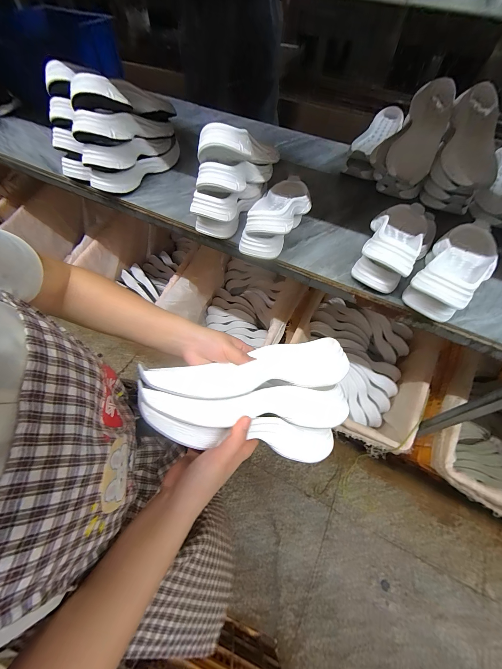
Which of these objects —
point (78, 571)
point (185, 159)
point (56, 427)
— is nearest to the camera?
point (56, 427)

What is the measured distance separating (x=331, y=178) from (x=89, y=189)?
68.9 centimetres

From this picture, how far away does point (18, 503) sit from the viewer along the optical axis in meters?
0.161

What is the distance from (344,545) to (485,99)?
4.956ft

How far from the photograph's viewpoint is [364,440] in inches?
32.93

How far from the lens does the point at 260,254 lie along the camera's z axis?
53.3cm

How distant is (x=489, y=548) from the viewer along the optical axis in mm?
1077

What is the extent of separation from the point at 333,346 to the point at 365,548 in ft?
3.840

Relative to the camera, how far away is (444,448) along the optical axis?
799 mm

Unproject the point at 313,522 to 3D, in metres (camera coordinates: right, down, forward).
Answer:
(0.266, 0.795, 1.087)

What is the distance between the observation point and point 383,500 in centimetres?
114.7

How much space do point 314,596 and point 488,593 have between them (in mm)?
690

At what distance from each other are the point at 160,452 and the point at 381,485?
1197 millimetres

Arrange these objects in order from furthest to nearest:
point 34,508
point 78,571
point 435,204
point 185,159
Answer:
point 185,159, point 435,204, point 78,571, point 34,508

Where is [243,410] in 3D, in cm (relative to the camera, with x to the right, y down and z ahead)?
(-0.8, 8.9, 30.1)

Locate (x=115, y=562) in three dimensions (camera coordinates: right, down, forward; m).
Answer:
(-0.133, 0.222, 0.251)

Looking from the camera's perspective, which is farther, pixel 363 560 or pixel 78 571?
pixel 363 560

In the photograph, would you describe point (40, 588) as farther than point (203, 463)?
No

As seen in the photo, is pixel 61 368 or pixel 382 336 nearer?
pixel 61 368

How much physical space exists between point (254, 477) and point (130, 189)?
1191 mm

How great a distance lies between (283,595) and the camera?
0.973 metres

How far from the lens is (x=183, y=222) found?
2.085ft

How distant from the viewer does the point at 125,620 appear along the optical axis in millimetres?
225
